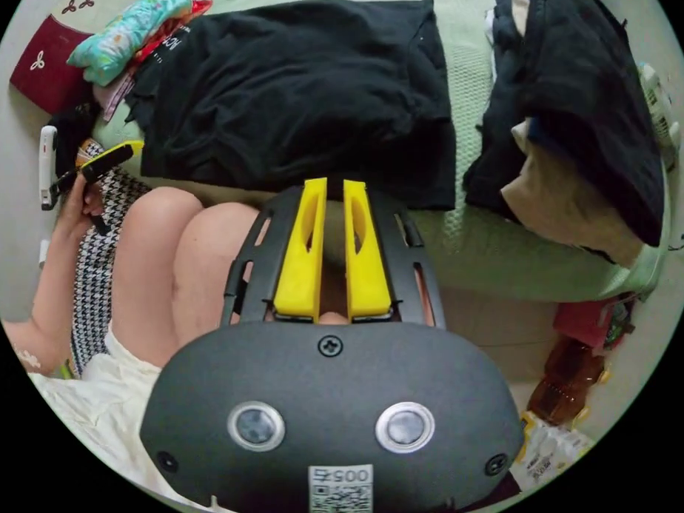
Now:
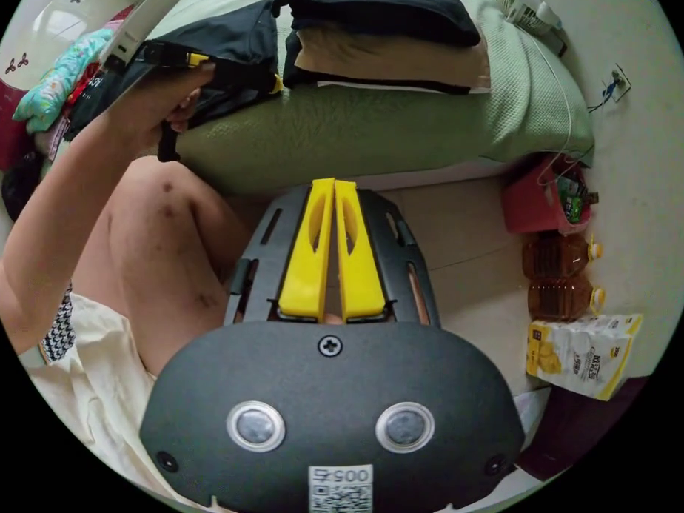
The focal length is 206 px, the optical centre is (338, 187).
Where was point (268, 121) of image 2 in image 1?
[424, 234]
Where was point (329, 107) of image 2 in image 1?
[504, 243]
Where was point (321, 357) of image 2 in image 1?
on the gripper
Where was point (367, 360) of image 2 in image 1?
on the gripper
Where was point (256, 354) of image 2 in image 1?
on the gripper
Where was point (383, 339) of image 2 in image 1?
on the gripper
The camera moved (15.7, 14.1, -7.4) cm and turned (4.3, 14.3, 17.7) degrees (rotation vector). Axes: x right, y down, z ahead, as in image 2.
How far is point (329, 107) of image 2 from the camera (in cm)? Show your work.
In image 1: (504, 243)
Lens distortion: too large to triangulate
Estimated depth ≈ 28.7 cm
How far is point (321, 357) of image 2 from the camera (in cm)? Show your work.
In image 1: it moves with the camera, so can't triangulate
Estimated depth ≈ 4.1 cm
